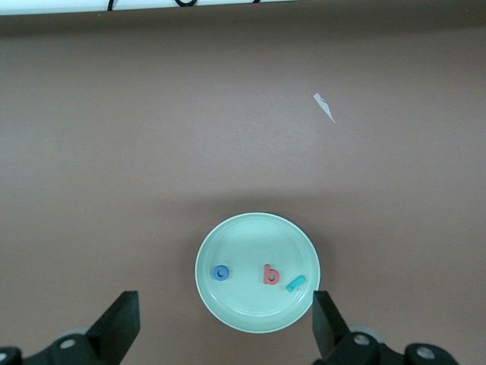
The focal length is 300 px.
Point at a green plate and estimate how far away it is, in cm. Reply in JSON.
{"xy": [250, 241], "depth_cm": 48.5}
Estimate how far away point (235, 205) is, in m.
0.485
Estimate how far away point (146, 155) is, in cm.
48.7
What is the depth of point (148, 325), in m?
0.511
